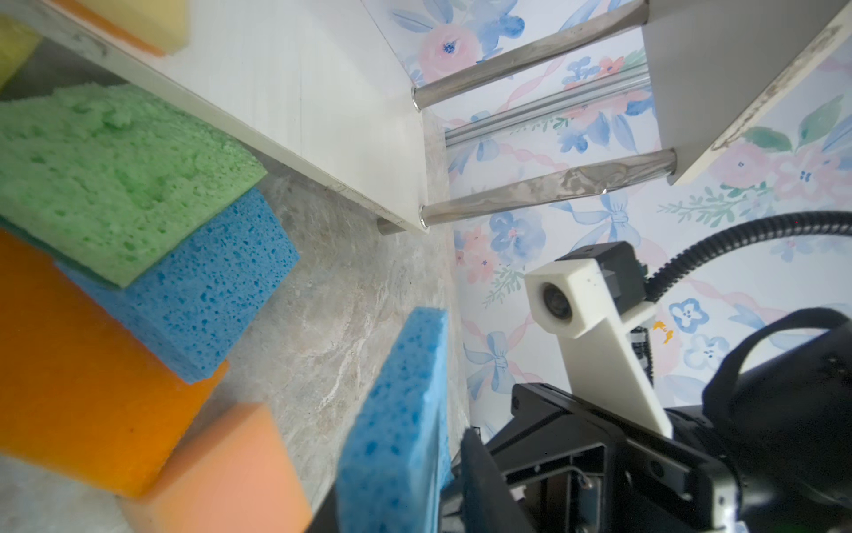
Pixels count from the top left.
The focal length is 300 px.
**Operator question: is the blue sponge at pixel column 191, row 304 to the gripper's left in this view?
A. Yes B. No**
A. Yes

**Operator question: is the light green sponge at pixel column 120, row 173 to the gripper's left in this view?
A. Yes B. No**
A. Yes

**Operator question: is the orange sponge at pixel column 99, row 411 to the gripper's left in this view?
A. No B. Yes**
B. Yes

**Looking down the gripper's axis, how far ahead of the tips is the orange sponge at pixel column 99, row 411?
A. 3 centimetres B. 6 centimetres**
A. 3 centimetres

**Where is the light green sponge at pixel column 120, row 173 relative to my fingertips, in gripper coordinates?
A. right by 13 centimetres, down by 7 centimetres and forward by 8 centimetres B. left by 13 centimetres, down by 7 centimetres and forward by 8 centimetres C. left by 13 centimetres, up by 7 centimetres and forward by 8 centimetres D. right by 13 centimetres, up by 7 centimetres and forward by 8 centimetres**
C. left by 13 centimetres, up by 7 centimetres and forward by 8 centimetres

